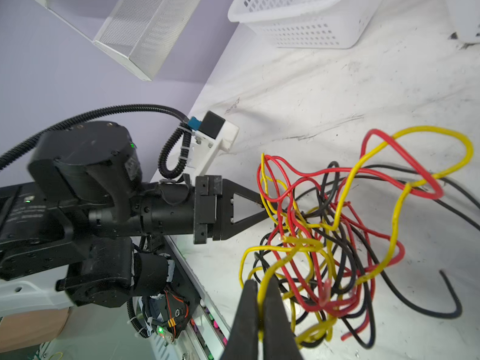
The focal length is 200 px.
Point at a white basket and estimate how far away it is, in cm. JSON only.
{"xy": [317, 22], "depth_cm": 28.4}
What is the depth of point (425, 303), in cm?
17.7
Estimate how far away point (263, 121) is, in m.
0.383
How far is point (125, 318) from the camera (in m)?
0.407
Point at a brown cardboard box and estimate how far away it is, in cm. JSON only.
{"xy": [27, 328], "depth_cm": 47.4}
